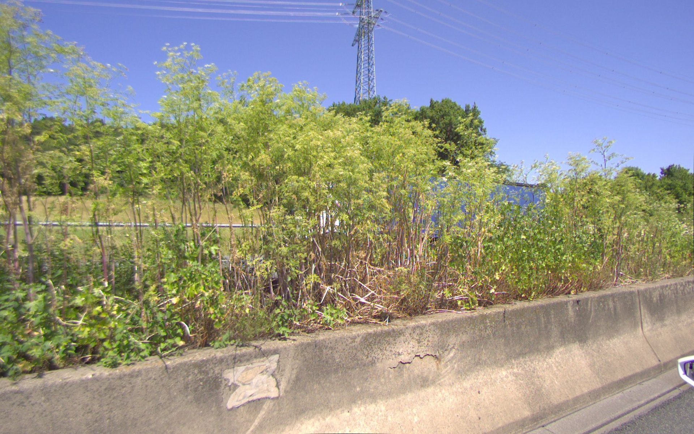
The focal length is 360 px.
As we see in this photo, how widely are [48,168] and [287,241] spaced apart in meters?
1.23

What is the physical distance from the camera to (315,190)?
2.38 metres

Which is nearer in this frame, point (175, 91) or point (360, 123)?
point (175, 91)

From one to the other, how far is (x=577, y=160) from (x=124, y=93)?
4546 mm

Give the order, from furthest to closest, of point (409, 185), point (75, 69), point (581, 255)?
1. point (581, 255)
2. point (409, 185)
3. point (75, 69)

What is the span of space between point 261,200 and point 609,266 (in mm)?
4436

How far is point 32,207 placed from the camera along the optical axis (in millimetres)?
1718

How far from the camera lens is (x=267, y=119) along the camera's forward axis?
2971 mm

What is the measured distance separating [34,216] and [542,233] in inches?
154

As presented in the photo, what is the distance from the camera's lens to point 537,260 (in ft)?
11.4

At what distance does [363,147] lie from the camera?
3.35 metres

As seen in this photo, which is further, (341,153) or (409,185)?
(409,185)

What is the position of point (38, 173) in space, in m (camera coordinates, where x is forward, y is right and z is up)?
(1.66, -1.45, 0.21)

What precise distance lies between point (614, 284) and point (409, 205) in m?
2.71

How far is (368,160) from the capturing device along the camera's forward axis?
3.34 meters

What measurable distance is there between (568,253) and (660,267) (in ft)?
9.70

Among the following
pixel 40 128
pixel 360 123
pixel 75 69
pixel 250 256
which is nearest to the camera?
pixel 75 69

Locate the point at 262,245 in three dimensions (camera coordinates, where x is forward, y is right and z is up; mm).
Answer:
(2219, -541, -156)

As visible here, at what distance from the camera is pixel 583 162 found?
4.15 meters

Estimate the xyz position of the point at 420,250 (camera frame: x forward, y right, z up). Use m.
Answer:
(3.84, 0.77, -0.31)

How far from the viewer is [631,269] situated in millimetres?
4647

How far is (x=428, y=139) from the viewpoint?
3.19m

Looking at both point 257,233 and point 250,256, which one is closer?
point 257,233
